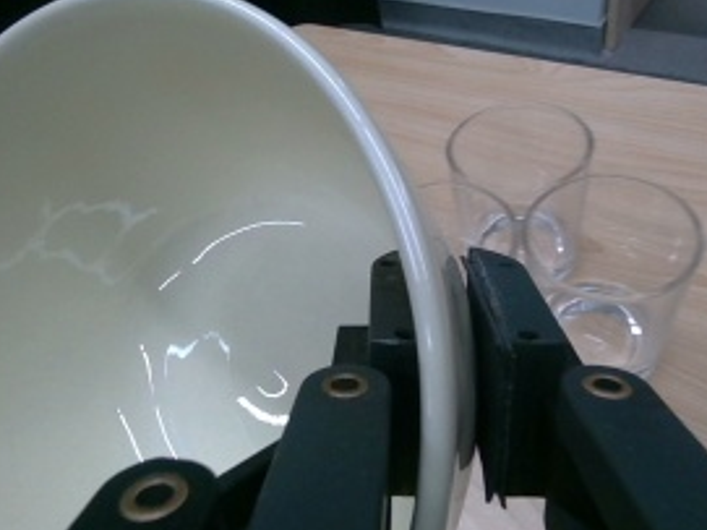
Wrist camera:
The cream bowl at 131,298 is how far from the camera?
1. 12.2 centimeters
2. 17.8 centimeters
2
Please tell me whether pixel 90,327 or pixel 476,63 is farther from the camera.
1. pixel 476,63
2. pixel 90,327
1
Which is nearer to the camera, would you say: pixel 700,314 or pixel 609,43?
1. pixel 700,314
2. pixel 609,43
1
Pixel 533,137 — depth?
1. 52.7 centimeters
2. 30.0 centimeters
2
